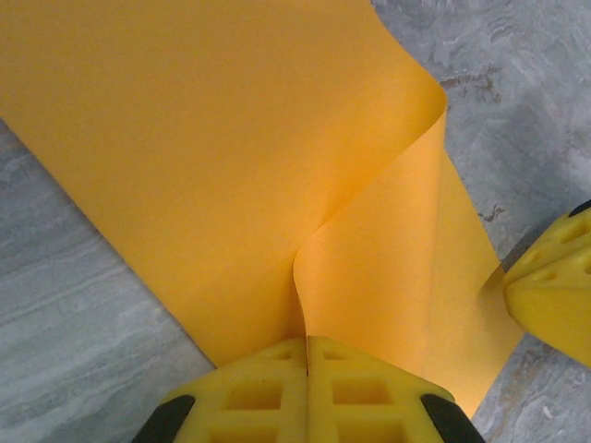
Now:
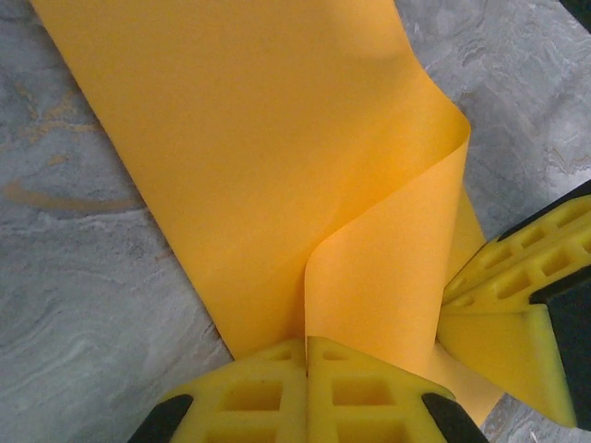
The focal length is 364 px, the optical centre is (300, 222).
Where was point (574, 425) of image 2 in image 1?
out of view
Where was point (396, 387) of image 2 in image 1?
on the gripper
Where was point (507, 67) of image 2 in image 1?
[533, 47]
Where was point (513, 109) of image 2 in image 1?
[538, 88]
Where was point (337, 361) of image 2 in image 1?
on the gripper
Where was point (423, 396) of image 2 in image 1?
on the gripper
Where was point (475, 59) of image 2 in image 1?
[503, 36]
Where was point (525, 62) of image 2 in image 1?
[551, 44]
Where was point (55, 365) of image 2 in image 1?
[112, 273]
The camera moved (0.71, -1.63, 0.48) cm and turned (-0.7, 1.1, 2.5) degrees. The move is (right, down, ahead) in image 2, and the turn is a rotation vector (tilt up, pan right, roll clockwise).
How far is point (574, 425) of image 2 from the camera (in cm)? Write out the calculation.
Same point in image 1: out of view, so can't triangulate
Depth ≈ 8.9 cm
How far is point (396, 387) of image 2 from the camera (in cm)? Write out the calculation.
Same point in image 1: it moves with the camera, so can't triangulate
Depth ≈ 6.5 cm
